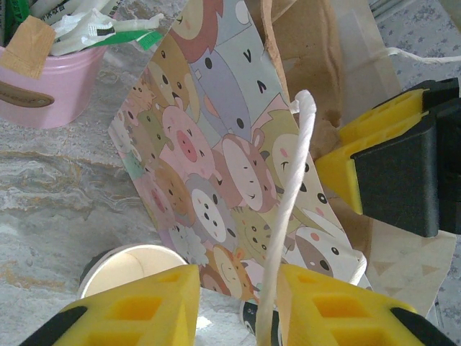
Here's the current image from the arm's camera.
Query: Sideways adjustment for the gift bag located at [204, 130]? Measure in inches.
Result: 0.9 inches to the left.
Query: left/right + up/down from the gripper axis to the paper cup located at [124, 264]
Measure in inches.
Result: 4.8 inches to the left and 5.9 inches down.
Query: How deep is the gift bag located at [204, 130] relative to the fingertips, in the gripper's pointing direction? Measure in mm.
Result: About 115 millimeters.
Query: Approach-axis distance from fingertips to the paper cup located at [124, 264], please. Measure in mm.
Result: About 162 millimeters.
